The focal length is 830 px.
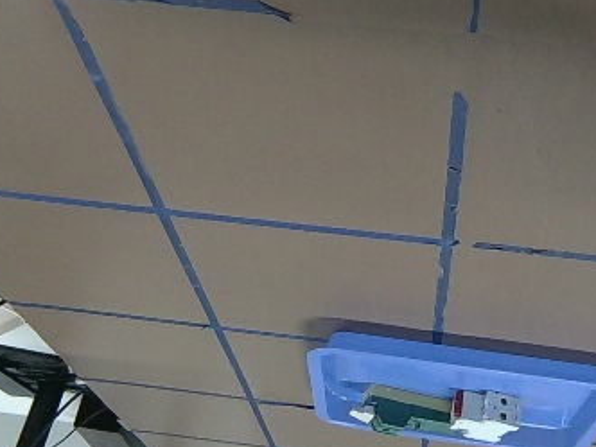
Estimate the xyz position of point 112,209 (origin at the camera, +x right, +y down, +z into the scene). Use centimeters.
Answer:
(-15.5, -1.2, 72.1)

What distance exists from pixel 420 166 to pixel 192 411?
2.474 feet

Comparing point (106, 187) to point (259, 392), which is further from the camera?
point (259, 392)

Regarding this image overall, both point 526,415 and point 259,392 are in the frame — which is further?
point 259,392

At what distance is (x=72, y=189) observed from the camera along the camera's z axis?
701 mm

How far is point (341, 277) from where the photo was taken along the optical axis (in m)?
0.752

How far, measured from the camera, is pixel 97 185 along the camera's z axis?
690 mm

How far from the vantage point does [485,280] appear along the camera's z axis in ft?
2.330

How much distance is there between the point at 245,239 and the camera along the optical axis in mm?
723

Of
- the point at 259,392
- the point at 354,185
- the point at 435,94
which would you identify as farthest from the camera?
the point at 259,392

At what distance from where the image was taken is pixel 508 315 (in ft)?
2.490

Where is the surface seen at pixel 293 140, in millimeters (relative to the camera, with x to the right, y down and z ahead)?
(-3, -57, 584)

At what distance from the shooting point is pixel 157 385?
113.4 cm

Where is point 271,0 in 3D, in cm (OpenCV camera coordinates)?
(-1.4, -12.4, 47.4)

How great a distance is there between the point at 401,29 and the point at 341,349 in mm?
447

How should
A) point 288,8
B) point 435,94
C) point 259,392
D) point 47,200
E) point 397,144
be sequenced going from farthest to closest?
point 259,392
point 47,200
point 397,144
point 435,94
point 288,8

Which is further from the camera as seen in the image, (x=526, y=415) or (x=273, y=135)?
(x=526, y=415)

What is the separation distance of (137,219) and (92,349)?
0.375m

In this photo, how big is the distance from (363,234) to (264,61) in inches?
8.17

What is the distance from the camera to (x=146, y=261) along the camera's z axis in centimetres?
79.8

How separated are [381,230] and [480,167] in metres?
0.124

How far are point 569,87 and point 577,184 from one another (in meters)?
0.102

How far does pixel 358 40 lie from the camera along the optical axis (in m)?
0.487
